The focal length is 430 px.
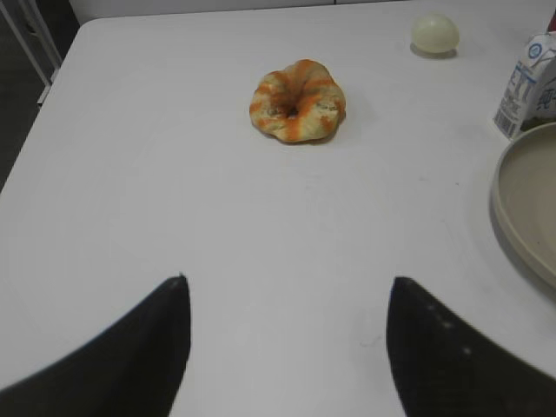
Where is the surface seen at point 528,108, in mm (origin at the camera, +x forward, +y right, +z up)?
(421, 244, 84)

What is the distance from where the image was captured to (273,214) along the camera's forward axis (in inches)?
15.60

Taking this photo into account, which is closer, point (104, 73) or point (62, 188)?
point (62, 188)

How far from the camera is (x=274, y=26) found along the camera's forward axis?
60.2 centimetres

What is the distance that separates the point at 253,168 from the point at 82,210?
0.166 metres

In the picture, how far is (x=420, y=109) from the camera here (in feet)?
1.594

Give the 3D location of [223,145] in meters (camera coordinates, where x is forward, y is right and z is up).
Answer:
(0.455, -0.058, 0.052)

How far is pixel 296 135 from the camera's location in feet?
1.467

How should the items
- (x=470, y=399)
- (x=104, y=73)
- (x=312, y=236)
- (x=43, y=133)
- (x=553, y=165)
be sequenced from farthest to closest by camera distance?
1. (x=104, y=73)
2. (x=43, y=133)
3. (x=553, y=165)
4. (x=312, y=236)
5. (x=470, y=399)

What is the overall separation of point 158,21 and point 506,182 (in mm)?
500

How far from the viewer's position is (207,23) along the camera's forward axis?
0.612 m

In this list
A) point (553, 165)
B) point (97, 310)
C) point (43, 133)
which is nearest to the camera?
point (97, 310)

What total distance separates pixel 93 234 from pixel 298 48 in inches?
13.80

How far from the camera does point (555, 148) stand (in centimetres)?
42.5

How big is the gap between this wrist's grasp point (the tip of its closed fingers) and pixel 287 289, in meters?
0.232

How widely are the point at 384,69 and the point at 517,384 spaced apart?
0.510 m

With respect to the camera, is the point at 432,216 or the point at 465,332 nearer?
the point at 465,332

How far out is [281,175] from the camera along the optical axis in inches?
16.77

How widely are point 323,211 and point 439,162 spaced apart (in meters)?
0.135

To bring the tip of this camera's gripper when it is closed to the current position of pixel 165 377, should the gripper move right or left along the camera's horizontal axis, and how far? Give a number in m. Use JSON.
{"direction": "left", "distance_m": 0.028}

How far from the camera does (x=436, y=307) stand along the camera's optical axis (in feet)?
0.322

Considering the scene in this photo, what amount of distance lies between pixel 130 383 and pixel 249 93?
45.6 cm

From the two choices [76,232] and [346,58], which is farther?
[346,58]

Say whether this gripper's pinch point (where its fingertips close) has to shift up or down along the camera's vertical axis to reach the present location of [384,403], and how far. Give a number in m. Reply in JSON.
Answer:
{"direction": "down", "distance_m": 0.111}

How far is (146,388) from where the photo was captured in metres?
0.089

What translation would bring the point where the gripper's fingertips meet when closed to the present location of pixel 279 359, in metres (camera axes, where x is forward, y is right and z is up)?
(0.193, -0.001, -0.089)

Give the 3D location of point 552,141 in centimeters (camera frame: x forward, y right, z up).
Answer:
(42.6, 27.1, 5.2)
